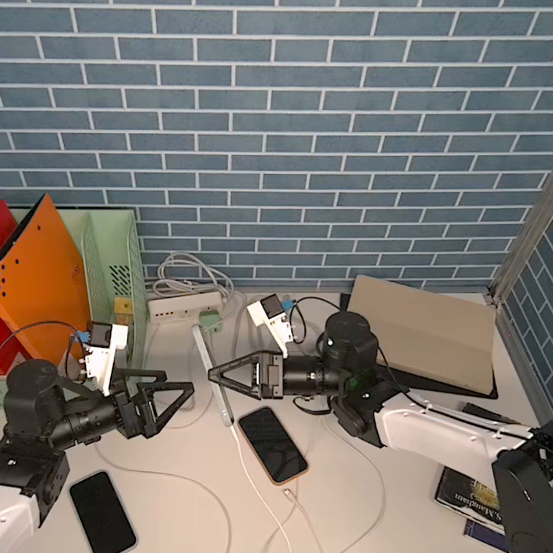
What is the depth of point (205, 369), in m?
0.736
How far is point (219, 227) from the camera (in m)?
1.141
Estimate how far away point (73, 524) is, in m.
0.899
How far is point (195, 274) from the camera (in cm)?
125.0
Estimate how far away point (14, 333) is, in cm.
89.0
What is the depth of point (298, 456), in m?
0.966
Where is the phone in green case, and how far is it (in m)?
(103, 520), 0.871 m
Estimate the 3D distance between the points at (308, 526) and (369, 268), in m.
0.603
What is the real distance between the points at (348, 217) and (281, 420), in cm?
44.4
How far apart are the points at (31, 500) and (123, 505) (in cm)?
36.7
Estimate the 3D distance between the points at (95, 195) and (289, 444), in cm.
61.8
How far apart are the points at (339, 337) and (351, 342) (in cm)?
1.7
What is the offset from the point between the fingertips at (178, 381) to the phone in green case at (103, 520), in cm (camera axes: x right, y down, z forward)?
-13.3, 23.7, 13.4
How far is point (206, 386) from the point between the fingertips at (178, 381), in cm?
3.9
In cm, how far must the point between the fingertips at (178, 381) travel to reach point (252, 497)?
19.6
